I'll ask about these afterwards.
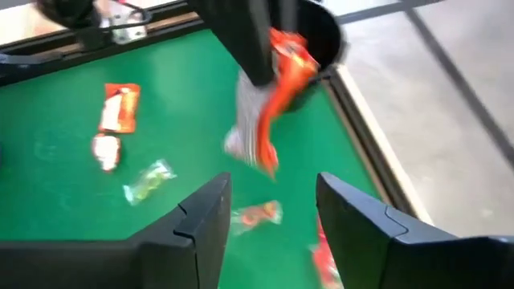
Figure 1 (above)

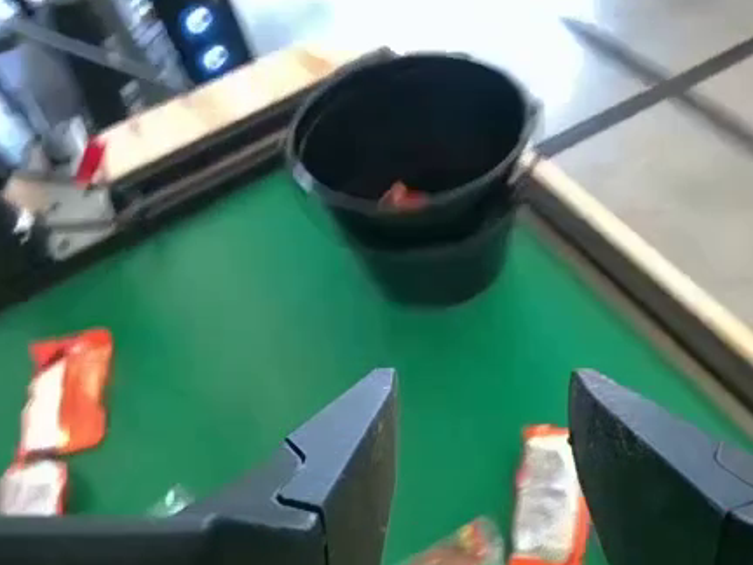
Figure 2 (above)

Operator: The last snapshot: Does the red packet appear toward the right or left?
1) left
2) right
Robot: 1
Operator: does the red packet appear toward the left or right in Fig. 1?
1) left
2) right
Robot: 1
